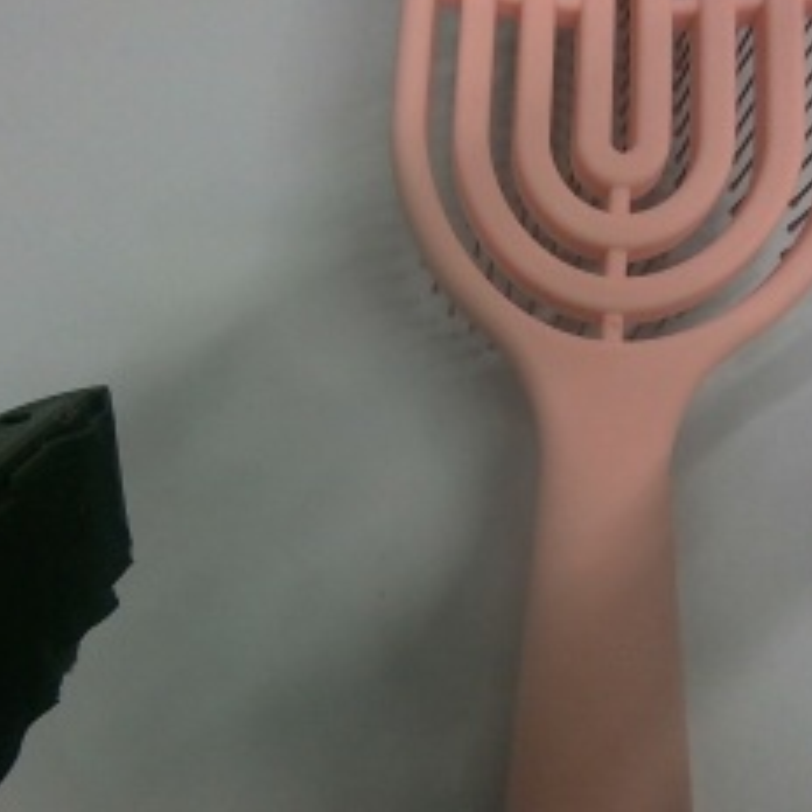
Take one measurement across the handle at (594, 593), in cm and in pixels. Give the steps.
Actual size ≈ 2.1 cm
Edges: (530, 593), (673, 593)
Size in the image = 673 - 530 = 143 px
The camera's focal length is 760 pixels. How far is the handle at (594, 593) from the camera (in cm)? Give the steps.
Depth = focal length × actual size / size in the image = 760 × 2.1 / 143 = 11.2 cm
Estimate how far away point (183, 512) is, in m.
0.143
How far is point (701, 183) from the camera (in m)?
0.115
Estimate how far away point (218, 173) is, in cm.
15.7
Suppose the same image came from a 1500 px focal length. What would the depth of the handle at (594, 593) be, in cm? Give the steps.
Depth = focal length × actual size / size in the image = 1500 × 2.1 / 143 = 22.0 cm
